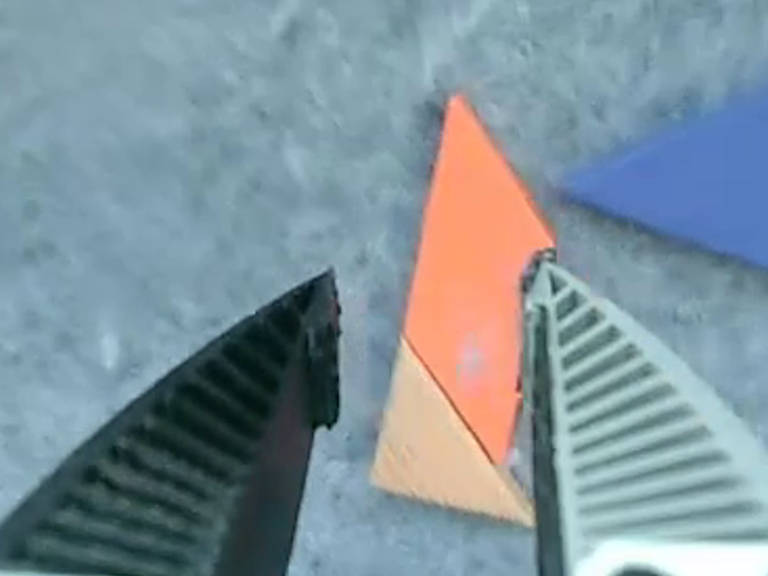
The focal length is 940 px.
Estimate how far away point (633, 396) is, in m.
0.099
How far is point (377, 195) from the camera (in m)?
0.191
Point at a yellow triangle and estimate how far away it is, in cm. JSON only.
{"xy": [434, 461], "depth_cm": 19.2}
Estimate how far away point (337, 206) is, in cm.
19.3
